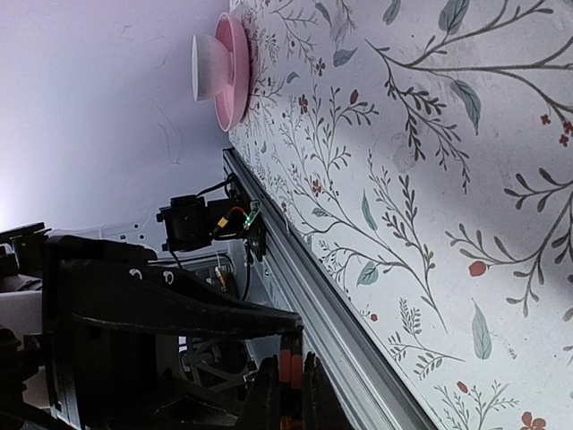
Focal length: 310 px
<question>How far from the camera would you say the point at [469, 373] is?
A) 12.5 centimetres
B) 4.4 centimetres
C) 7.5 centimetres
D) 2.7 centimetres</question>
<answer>A) 12.5 centimetres</answer>
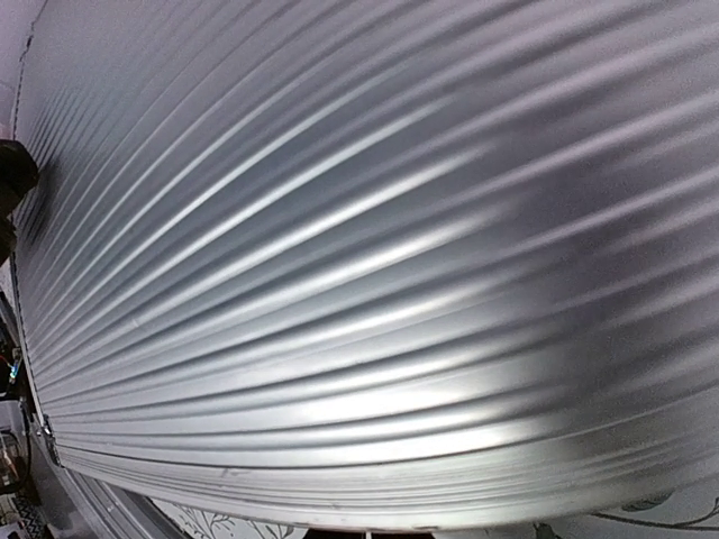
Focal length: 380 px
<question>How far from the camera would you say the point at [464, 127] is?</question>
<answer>2.8 centimetres</answer>
